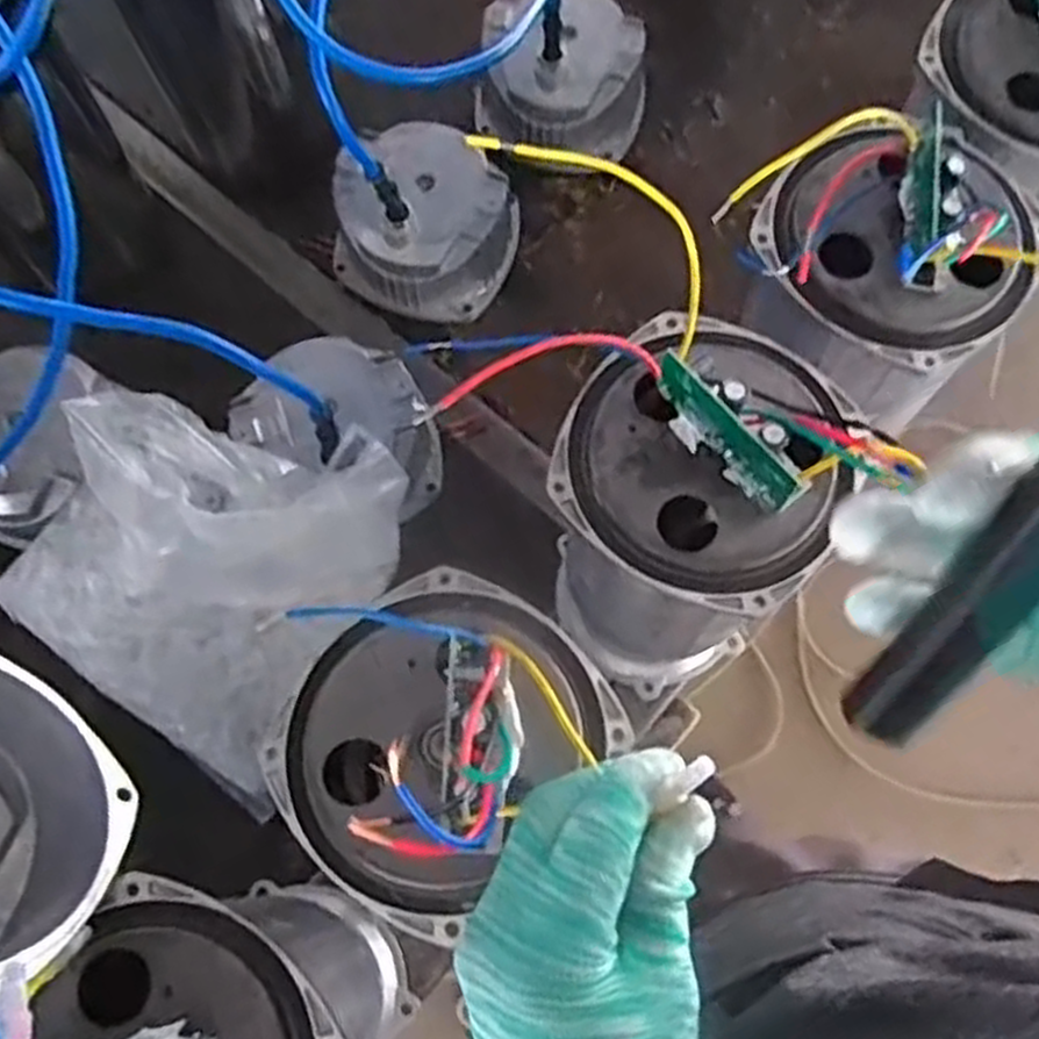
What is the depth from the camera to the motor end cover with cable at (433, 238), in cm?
66.0
